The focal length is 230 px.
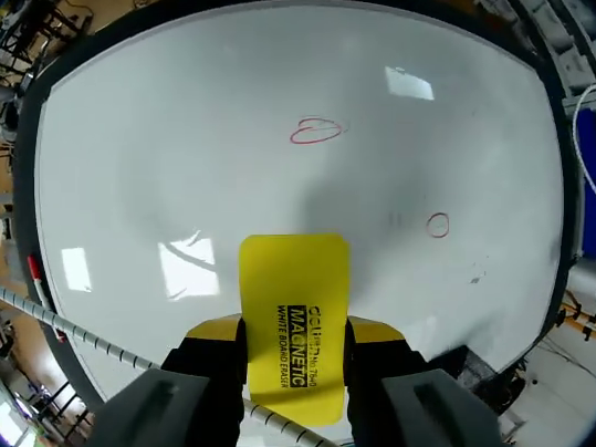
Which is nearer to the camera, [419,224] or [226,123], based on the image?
[226,123]

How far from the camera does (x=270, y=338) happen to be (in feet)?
0.29

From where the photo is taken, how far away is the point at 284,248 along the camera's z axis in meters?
0.09

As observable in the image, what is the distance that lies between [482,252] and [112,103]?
448mm

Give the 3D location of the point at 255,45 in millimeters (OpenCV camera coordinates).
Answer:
(-39, -166, 169)

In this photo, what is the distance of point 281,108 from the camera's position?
0.18 meters

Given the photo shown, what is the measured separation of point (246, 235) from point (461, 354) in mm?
315

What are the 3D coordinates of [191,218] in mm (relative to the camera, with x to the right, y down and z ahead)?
(-90, -4, 184)

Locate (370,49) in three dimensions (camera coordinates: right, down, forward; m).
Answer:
(0.073, -0.173, 0.176)

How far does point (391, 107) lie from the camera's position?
185 millimetres

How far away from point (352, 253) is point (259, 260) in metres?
0.12

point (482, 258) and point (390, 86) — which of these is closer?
point (390, 86)

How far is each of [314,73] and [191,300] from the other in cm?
23.4

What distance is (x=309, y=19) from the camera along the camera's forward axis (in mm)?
168

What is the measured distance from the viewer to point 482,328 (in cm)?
22.6

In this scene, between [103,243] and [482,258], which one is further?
[482,258]

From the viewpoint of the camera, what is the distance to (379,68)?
17.9 centimetres

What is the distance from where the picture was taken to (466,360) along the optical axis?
0.22 m

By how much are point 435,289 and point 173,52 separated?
0.37 metres

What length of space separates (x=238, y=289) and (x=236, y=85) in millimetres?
179

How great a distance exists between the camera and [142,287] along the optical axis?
0.19m
